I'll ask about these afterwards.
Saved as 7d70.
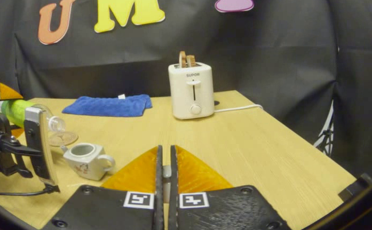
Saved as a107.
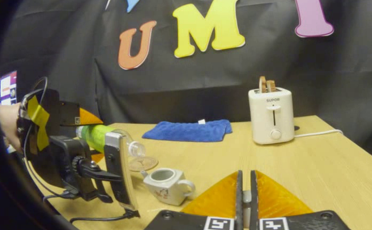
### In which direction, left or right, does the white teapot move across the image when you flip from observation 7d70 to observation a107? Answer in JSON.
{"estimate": "right"}

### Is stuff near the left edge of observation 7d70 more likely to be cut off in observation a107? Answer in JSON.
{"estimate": "no"}

